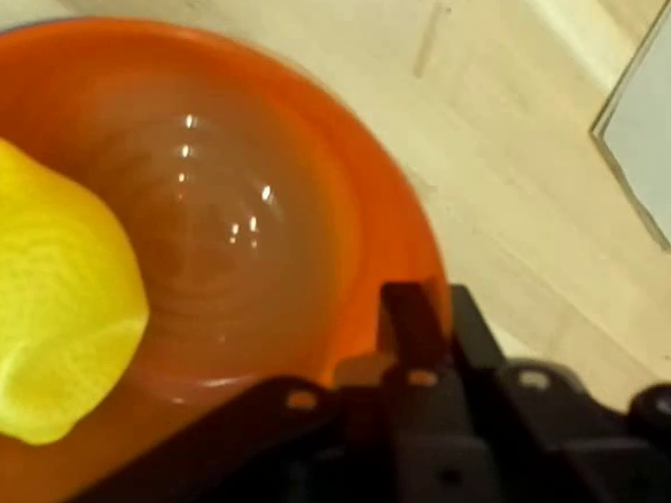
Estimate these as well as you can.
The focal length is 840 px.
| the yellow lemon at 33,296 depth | 6 in |
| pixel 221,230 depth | 7 in |
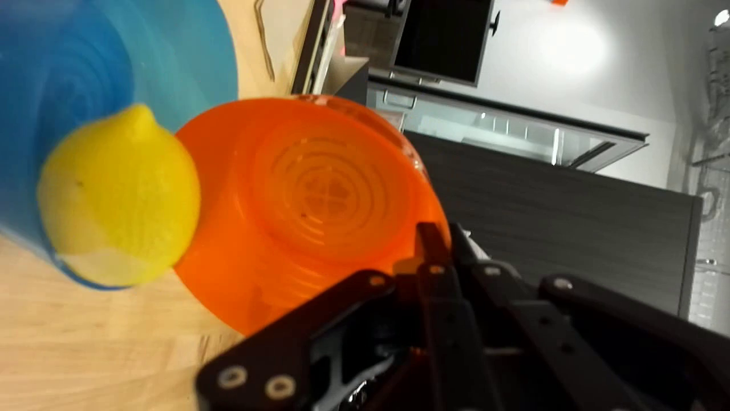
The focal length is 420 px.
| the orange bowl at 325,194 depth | 8 in |
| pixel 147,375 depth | 12 in |
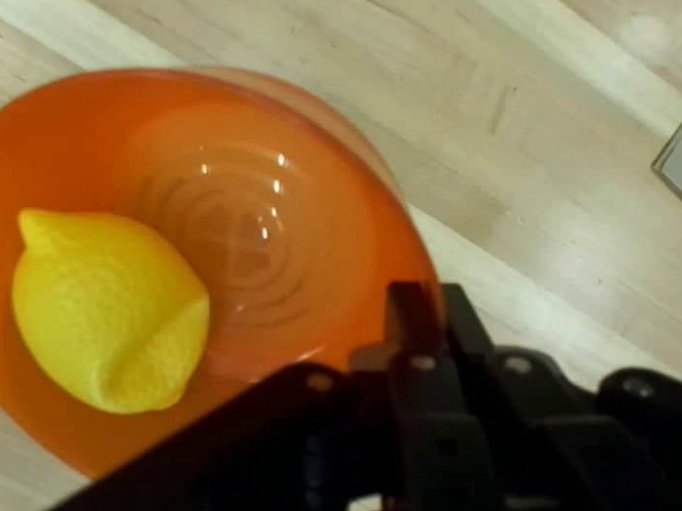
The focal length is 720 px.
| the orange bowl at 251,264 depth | 8 in |
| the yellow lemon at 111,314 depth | 7 in |
